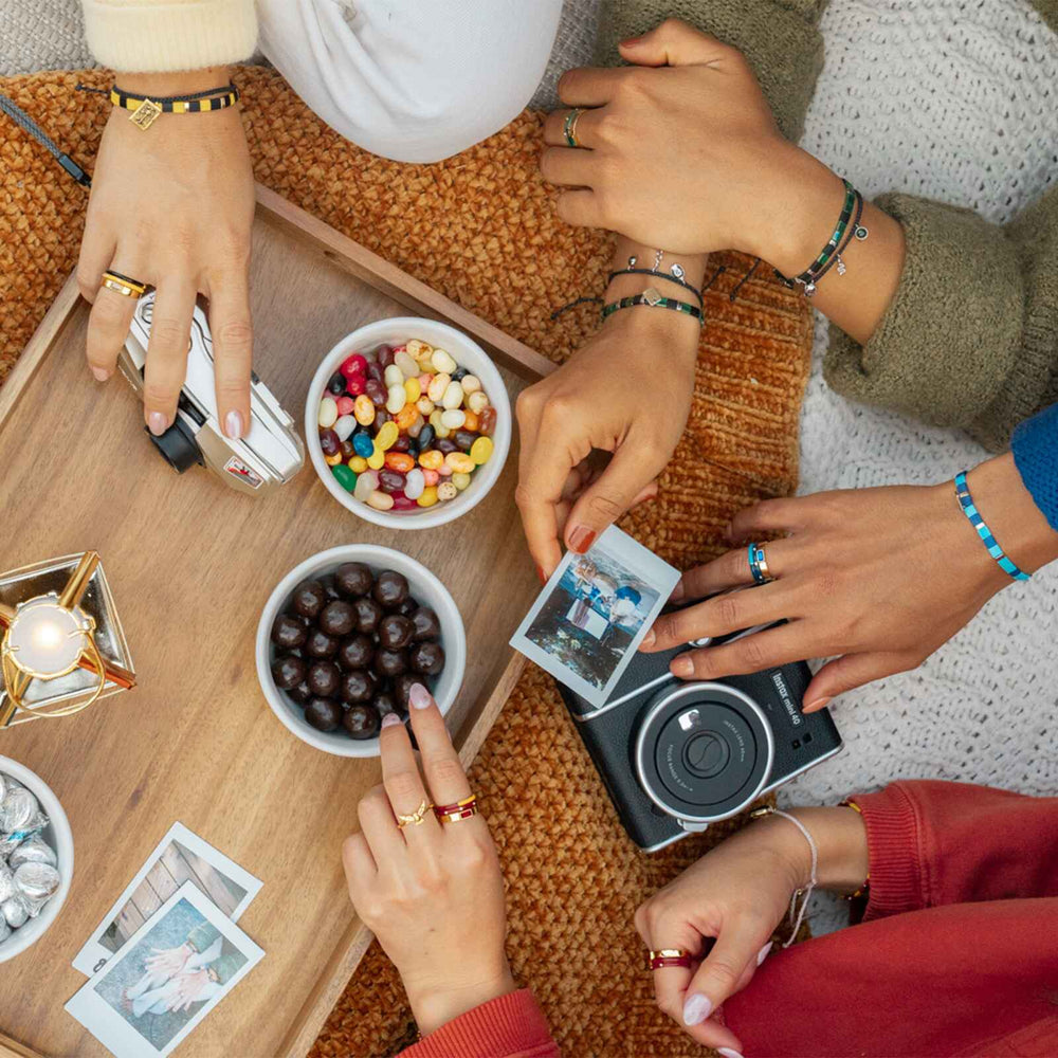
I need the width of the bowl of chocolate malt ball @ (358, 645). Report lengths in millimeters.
The bowl of chocolate malt ball @ (358, 645): about 101 mm.
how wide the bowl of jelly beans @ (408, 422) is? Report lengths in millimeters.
roughly 103 mm
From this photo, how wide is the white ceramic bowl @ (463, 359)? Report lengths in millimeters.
Best guess: 102 mm.
